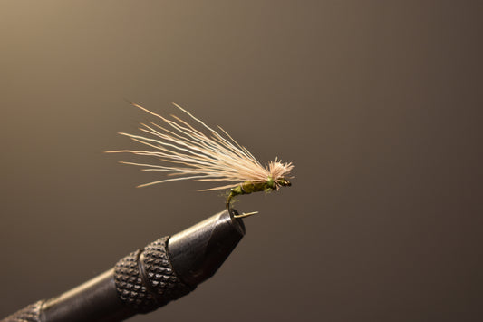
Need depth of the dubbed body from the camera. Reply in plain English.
The distance between the lens and the dubbed body is 6.8 centimetres.
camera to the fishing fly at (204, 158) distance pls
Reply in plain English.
Along the camera's viewing axis, the fishing fly at (204, 158) is 7.5 centimetres out.
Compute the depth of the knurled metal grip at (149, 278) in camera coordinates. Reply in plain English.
Looking through the camera, the knurled metal grip at (149, 278) is about 6.4 centimetres away.
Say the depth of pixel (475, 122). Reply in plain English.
The depth of pixel (475, 122) is 9.4 centimetres.
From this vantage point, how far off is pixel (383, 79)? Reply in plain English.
The photo places pixel (383, 79) at a depth of 9.6 centimetres.
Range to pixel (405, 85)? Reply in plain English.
Relative to the camera, pixel (405, 85) sits at a depth of 9.6 centimetres.
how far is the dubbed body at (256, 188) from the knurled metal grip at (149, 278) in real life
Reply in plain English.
From the knurled metal grip at (149, 278) to the dubbed body at (256, 188) it is 1.7 centimetres.
